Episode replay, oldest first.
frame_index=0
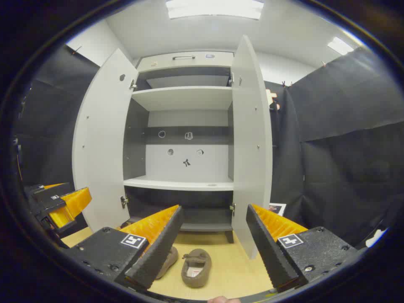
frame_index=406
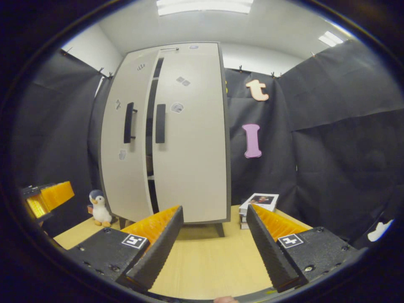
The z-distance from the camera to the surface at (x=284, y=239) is 5.8 centimeters.
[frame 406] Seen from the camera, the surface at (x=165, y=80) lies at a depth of 42.9 centimeters.
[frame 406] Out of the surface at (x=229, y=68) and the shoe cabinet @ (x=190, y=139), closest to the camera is the shoe cabinet @ (x=190, y=139).
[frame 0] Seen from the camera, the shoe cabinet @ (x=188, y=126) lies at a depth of 78.2 centimeters.
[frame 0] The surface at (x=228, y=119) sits 73.2 centimeters from the camera.
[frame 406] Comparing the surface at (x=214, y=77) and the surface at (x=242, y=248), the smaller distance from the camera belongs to the surface at (x=242, y=248).
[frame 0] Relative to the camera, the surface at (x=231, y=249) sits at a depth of 39.8 centimeters.
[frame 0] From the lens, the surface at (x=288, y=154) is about 98.3 centimeters away.
